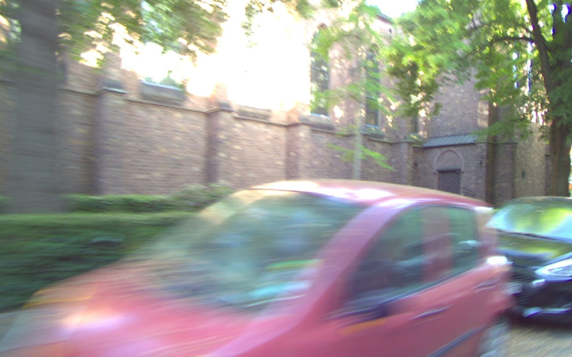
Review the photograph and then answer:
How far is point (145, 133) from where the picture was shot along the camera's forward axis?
59.0ft

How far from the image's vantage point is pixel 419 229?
9.81ft

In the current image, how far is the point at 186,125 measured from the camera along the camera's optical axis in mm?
19188

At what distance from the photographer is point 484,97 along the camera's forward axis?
2565cm

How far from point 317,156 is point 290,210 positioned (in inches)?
857

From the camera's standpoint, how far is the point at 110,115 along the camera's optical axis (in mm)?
15940

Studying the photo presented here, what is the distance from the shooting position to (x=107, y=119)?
15.9m

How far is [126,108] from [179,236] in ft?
52.7

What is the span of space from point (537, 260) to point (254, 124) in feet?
58.2

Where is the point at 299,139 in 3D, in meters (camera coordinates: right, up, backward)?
(0.68, 1.95, -22.04)

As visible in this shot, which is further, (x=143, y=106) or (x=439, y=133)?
(x=439, y=133)

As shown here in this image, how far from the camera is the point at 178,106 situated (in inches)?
743

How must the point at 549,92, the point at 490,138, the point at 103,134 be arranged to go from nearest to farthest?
the point at 103,134
the point at 549,92
the point at 490,138

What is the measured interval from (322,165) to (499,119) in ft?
43.5

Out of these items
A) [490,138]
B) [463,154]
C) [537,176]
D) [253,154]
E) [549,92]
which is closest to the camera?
[549,92]

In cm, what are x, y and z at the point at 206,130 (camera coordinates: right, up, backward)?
(-373, 214, -1979)

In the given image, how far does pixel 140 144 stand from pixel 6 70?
12335 millimetres

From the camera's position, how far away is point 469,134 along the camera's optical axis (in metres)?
29.5

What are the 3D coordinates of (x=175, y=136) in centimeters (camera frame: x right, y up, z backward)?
(-494, 182, -1885)

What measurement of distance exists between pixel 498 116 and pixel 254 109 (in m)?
17.5

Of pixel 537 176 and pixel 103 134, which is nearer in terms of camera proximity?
pixel 103 134

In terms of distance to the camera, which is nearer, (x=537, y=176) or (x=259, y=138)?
(x=259, y=138)

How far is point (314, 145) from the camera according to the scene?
24294 mm
